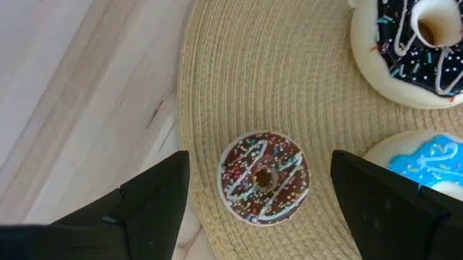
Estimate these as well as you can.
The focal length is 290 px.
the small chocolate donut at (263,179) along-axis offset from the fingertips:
2.5 cm
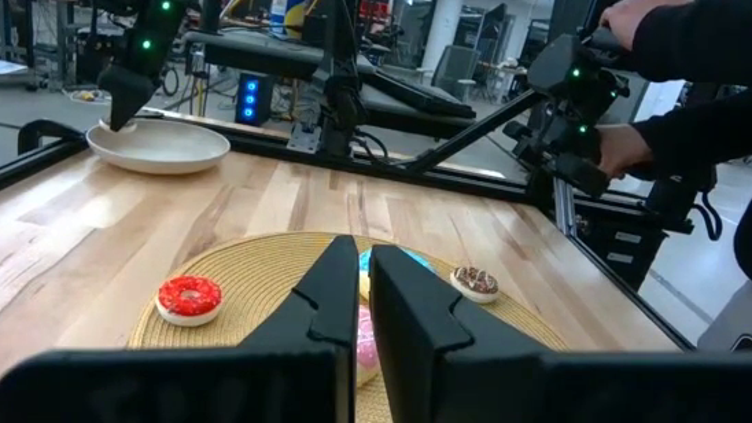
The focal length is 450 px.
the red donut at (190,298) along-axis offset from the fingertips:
18.5 cm
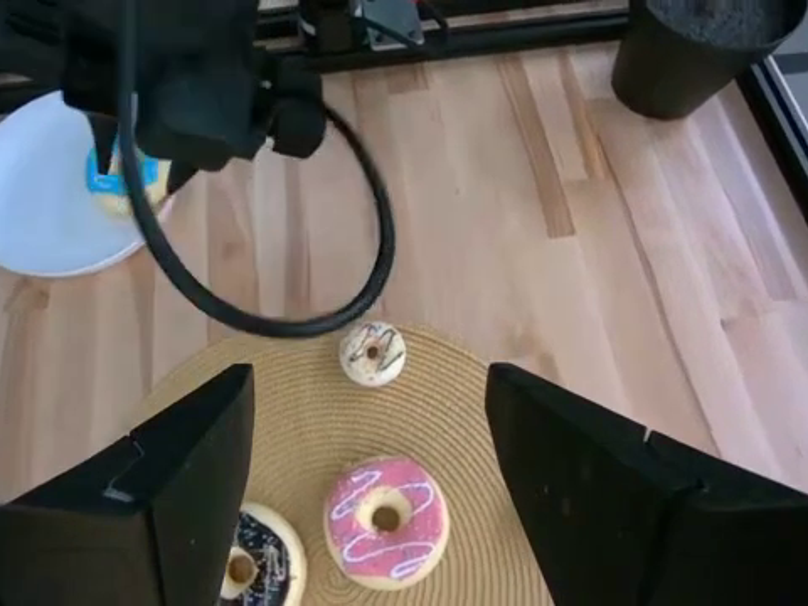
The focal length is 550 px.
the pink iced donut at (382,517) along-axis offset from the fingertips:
19.1 cm
